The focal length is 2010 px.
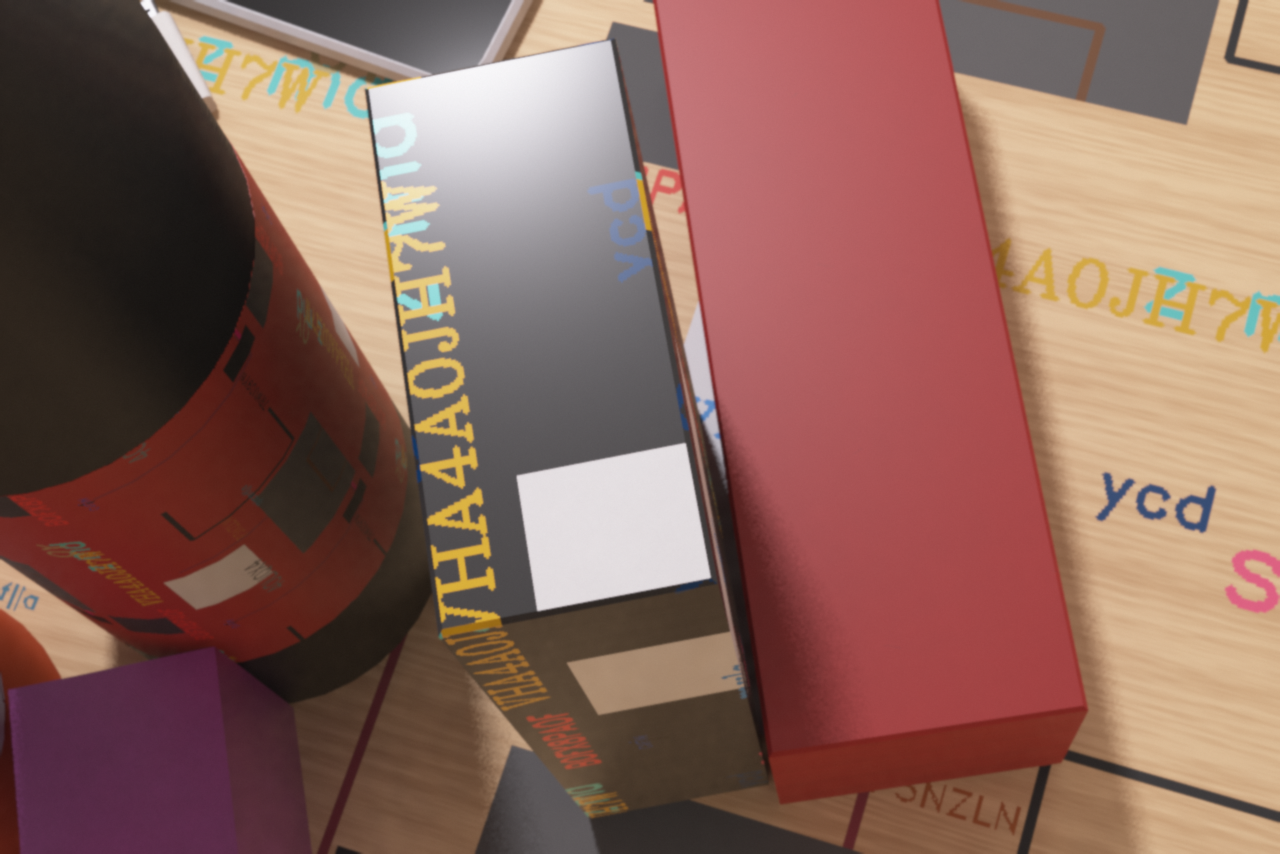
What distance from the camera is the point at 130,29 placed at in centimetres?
27.3

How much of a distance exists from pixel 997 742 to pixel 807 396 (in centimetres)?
7.6

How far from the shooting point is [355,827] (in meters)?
0.43

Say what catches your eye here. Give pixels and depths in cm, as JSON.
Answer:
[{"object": "block", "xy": [865, 398], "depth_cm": 39.0}]

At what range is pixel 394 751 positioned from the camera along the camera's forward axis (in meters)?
0.43

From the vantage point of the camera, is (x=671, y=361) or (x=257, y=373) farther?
(x=257, y=373)

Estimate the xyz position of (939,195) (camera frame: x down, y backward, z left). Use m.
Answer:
(-0.046, -0.403, -0.060)

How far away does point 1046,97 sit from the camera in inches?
18.47

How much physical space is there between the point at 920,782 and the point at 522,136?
183 mm

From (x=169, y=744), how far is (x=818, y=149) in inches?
6.82

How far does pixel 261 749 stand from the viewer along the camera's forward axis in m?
0.40

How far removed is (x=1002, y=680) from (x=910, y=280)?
0.08m

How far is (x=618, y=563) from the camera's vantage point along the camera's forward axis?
27.3 cm

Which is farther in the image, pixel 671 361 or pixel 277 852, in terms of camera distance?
pixel 277 852

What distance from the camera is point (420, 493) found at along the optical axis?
0.28 meters

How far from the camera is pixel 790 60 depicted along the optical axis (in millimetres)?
417

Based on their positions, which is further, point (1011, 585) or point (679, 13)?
point (679, 13)

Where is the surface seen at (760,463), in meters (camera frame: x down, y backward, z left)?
(0.007, -0.388, -0.023)
